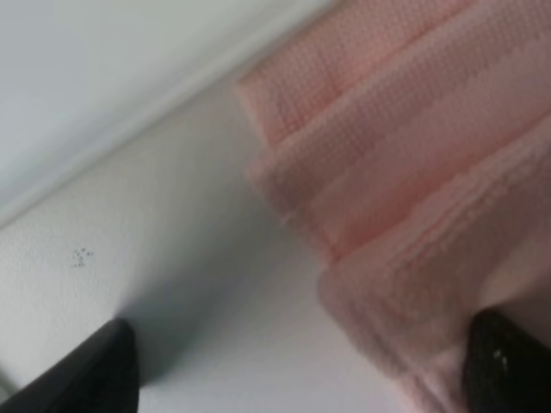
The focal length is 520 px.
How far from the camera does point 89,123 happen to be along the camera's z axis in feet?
0.341

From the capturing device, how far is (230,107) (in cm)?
10.4

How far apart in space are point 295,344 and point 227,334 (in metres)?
0.016

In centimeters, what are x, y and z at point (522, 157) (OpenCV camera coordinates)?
(4.8, -0.9, 10.3)

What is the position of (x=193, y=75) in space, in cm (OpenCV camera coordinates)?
(-1.6, -2.5, 10.2)

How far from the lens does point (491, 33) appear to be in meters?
0.100

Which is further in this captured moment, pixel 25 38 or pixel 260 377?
pixel 260 377

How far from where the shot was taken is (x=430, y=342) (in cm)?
11.1

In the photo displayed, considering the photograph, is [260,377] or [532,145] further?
[260,377]

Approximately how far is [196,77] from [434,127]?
0.157 feet

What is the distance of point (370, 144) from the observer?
0.105 metres

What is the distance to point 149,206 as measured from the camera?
110 millimetres

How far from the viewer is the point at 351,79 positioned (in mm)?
102

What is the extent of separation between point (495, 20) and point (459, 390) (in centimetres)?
7.6

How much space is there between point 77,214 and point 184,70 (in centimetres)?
3.8

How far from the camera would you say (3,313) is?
117 millimetres

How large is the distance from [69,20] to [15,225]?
0.044 meters

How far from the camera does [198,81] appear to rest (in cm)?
10.2

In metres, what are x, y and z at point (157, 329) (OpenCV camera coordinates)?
(-0.027, 0.028, 0.119)

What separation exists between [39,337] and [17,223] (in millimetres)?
27
